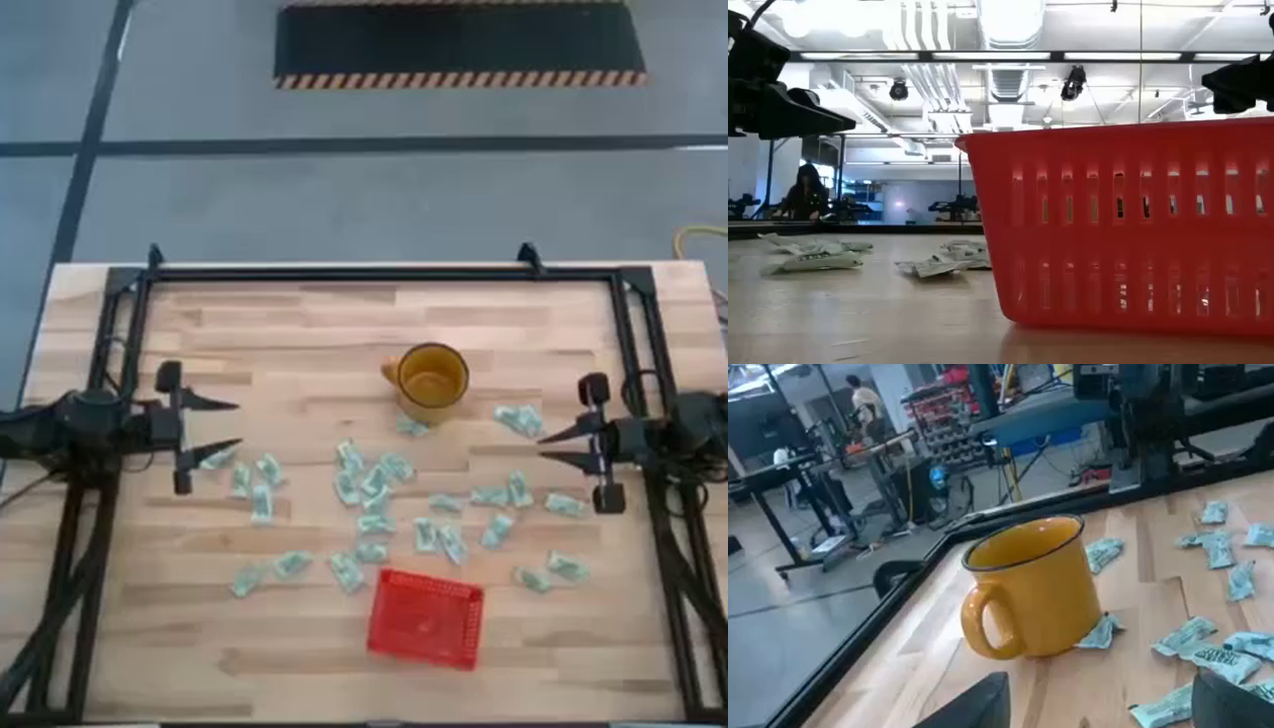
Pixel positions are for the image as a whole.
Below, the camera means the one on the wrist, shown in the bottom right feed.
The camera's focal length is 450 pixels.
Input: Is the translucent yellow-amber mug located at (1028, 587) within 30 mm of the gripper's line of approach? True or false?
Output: False.
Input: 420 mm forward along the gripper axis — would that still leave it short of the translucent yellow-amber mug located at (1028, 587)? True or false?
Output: False.
